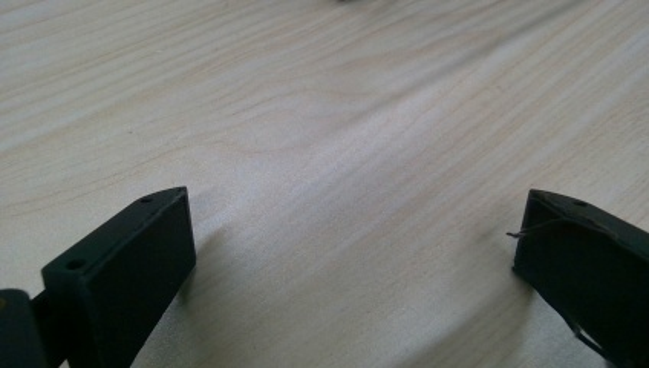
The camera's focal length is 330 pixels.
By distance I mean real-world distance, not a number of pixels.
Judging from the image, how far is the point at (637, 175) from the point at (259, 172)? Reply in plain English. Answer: Close to 12.3 cm.
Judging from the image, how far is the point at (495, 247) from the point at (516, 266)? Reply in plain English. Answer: Close to 0.7 cm.
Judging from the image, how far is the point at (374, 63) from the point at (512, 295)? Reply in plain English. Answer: Close to 9.3 cm.
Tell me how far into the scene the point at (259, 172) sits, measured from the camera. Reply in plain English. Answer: Roughly 11.0 cm from the viewpoint.
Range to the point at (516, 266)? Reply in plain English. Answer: Depth: 9.5 cm.
